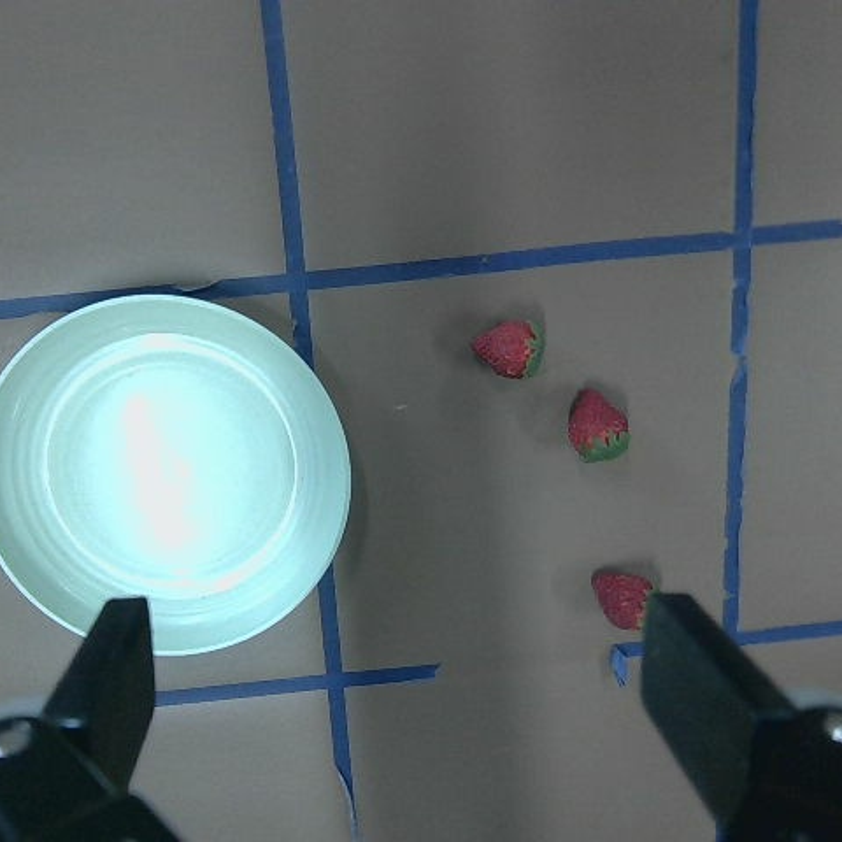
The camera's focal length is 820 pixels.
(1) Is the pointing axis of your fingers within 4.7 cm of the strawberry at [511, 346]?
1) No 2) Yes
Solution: 1)
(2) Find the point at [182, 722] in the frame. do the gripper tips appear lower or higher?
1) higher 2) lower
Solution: 1)
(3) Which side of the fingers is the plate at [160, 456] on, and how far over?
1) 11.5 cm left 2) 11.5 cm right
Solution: 1)
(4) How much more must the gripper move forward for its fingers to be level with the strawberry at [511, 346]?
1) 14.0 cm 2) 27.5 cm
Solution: 2)
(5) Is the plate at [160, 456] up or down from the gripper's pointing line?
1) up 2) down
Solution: 2)
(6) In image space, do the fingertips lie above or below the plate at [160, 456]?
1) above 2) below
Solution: 2)
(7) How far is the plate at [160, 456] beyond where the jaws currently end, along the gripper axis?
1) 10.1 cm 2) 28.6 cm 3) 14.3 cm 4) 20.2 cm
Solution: 2)
